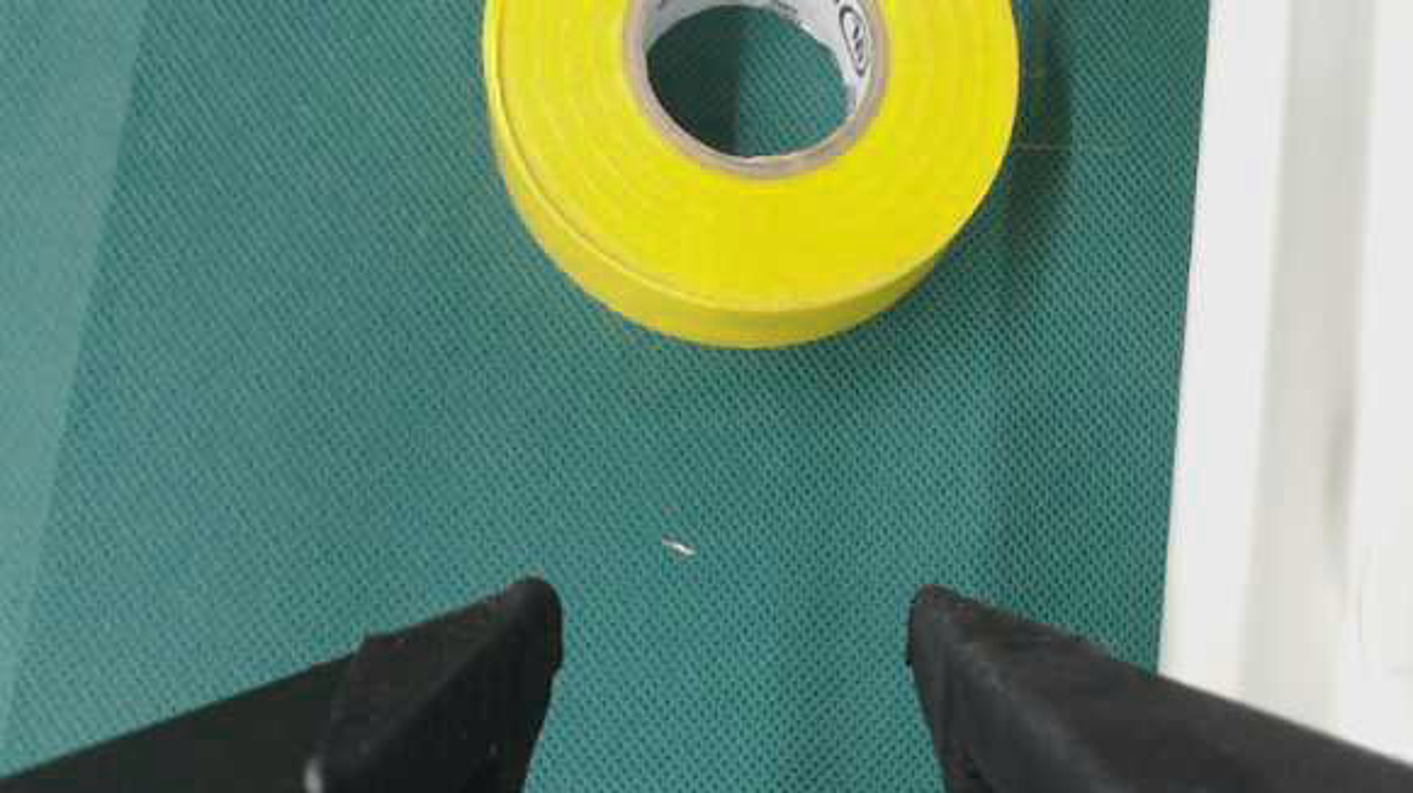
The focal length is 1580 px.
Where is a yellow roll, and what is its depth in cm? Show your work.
Pixel: (721, 251)
Edge pixels: (499, 154), (1003, 154)
Span in pixels = 1003 - 499 = 504 px
True span ≈ 6.8 cm
Depth = focal length * true span / span in pixels = 1580 * 6.8 / 504 = 21.3 cm
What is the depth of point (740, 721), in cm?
22.1
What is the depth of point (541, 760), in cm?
21.7
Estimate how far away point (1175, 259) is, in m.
0.24
